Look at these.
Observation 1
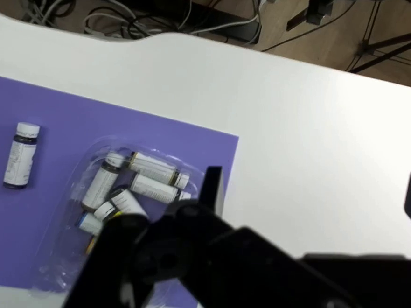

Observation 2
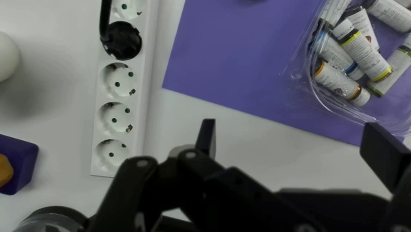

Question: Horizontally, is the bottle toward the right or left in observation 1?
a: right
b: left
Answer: b

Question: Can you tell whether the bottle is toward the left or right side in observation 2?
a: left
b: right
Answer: b

